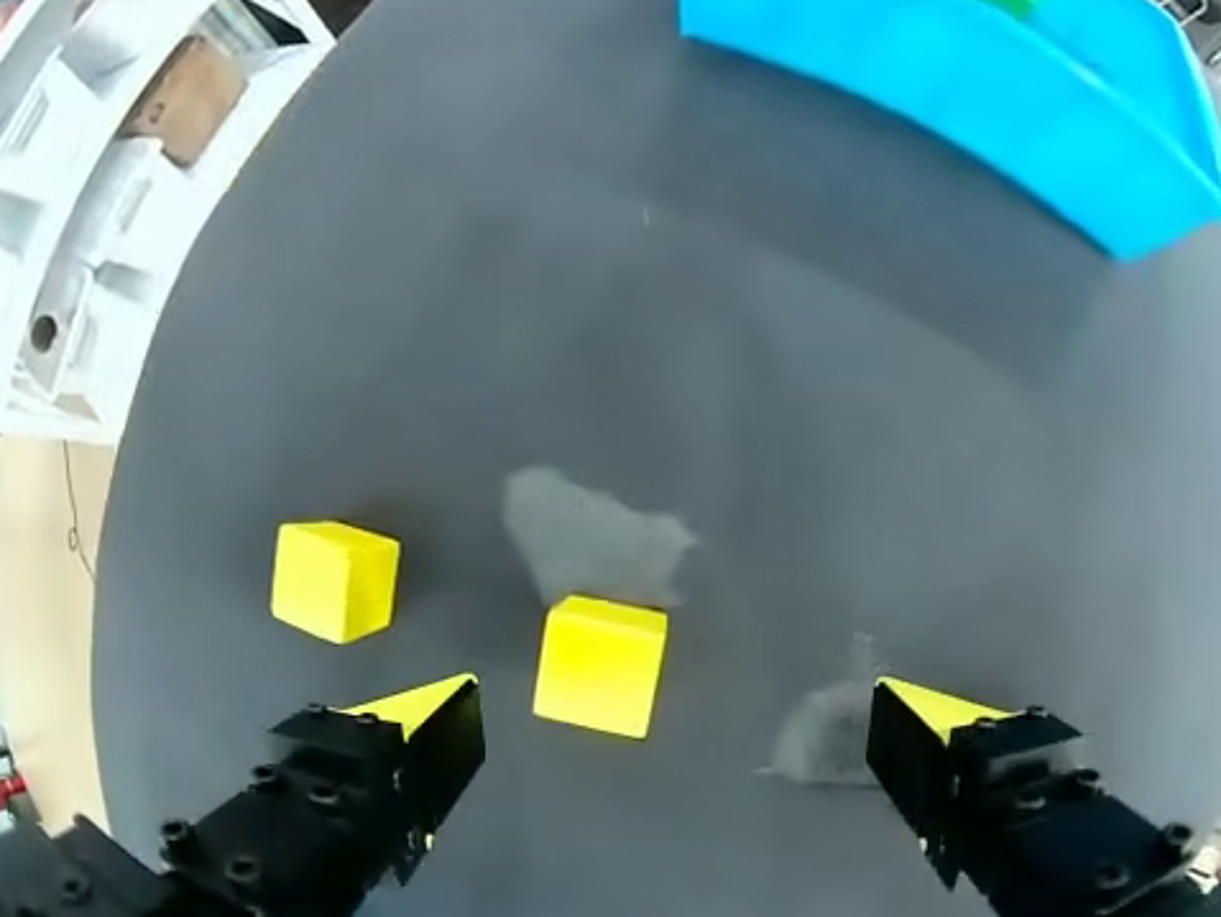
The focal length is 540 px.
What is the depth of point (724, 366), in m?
0.164
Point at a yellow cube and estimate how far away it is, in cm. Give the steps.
Pixel: (601, 644)
Edge pixels: (542, 654), (658, 676)
Size in the image = √((658 − 542)² + (676 − 654)²) = 118 px
True size ≈ 3.0 cm
Distance = focal length × true size / size in the image = 540 × 3.0 / 118 = 13.7 cm
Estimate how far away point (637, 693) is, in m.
0.131
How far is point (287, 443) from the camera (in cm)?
16.3
